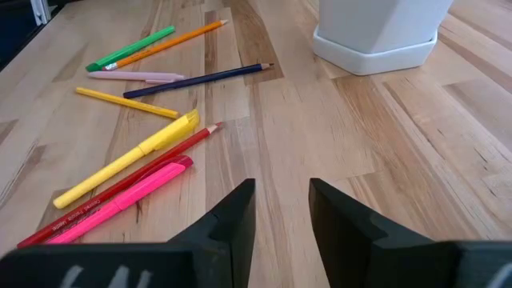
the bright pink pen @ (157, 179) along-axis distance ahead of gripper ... 81 millimeters
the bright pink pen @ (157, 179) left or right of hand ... left
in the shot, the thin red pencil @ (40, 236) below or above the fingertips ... below
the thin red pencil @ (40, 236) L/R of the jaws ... left
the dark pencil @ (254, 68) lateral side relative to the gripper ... left
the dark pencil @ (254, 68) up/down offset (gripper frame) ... up 33 millimeters
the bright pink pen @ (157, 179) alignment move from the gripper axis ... left 90 millimeters, then down 40 millimeters
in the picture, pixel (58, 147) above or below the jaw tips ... above
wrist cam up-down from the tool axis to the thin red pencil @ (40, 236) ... down 72 millimeters
